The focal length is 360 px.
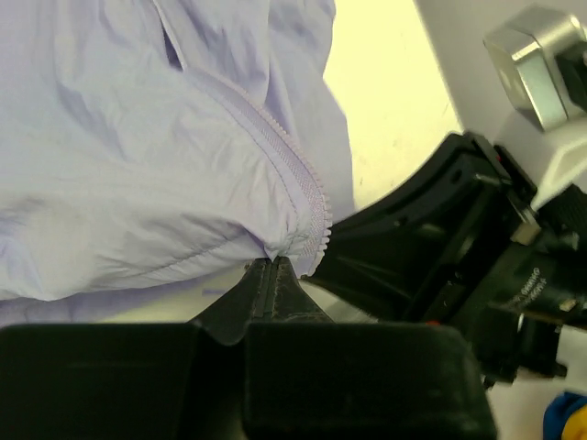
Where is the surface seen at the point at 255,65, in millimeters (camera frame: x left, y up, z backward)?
(26, 130, -294)

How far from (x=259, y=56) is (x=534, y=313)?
0.263 m

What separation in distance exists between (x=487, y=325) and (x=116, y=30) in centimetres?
39.7

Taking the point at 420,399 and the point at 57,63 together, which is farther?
the point at 57,63

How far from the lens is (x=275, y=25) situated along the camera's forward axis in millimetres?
353

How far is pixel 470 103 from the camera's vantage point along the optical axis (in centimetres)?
57.9

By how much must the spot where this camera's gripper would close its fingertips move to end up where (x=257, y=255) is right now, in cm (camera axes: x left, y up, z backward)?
(0.7, 0.3, -0.6)

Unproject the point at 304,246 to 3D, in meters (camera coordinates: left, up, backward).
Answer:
(-0.008, -0.010, -0.156)

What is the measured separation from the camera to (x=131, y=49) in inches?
10.16

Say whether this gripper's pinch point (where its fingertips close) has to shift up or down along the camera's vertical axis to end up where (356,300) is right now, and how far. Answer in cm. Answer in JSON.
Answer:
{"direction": "down", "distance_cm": 2.8}

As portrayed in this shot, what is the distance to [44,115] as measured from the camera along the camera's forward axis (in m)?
0.226

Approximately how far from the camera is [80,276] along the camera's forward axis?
17.2cm

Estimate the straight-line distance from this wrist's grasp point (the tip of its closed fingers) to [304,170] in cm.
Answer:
4.9

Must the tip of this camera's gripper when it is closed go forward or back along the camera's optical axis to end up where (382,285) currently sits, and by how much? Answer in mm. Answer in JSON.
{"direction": "forward", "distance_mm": 52}

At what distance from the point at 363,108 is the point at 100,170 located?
34.0cm

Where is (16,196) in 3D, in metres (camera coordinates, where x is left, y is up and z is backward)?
(0.142, 0.014, -0.187)

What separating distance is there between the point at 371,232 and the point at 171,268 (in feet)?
0.336

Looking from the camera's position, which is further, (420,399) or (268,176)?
(268,176)

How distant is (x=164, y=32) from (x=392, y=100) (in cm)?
30.5

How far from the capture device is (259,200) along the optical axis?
161 mm

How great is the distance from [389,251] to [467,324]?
5.3 cm

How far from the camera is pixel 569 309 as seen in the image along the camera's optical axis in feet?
0.579

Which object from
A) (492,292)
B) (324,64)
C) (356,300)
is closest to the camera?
(492,292)

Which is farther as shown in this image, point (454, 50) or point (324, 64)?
point (454, 50)

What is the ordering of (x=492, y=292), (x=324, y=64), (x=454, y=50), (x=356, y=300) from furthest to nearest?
(x=454, y=50), (x=324, y=64), (x=356, y=300), (x=492, y=292)

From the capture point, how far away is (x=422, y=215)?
17.0 cm

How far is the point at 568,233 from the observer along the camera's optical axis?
168 millimetres
